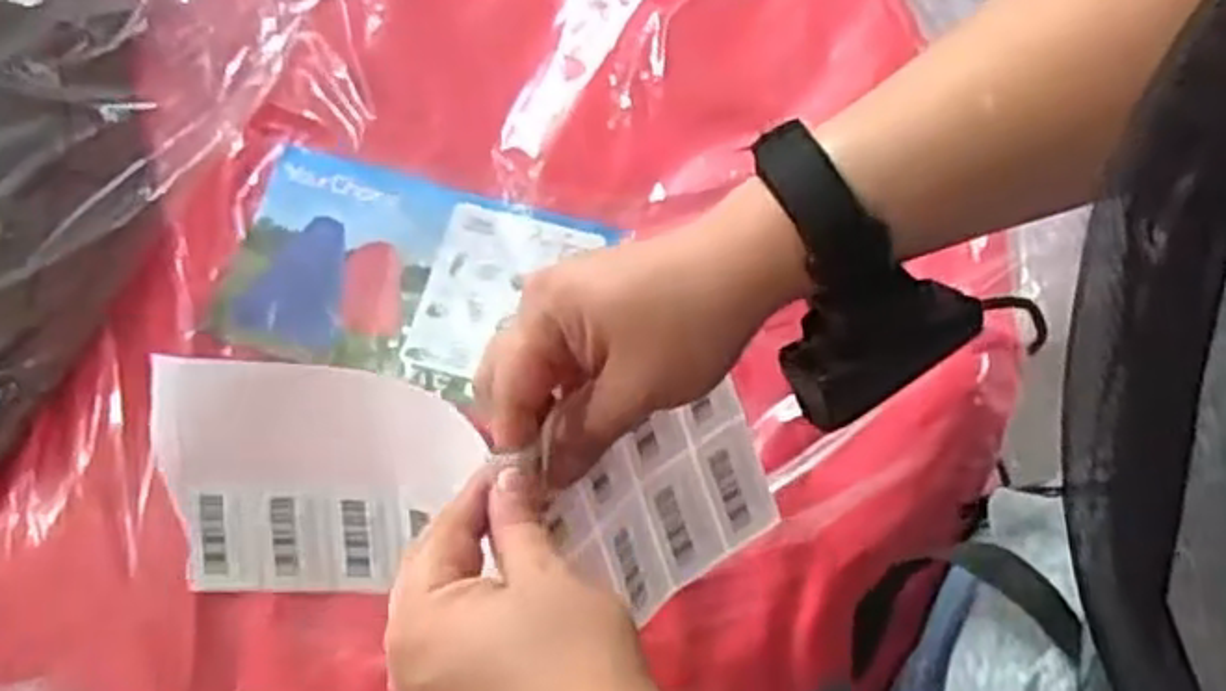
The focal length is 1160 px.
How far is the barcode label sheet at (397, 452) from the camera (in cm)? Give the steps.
Endpoints: (163, 484), (778, 508)
Actual size ~ 25.6 cm
Size in the image = sqrt((778 - 163)**2 + (508 - 484)**2) = 615 px
Distance from the camera = focal length * actual size / size in the image = 1160 * 25.6 / 615 = 48.3 cm
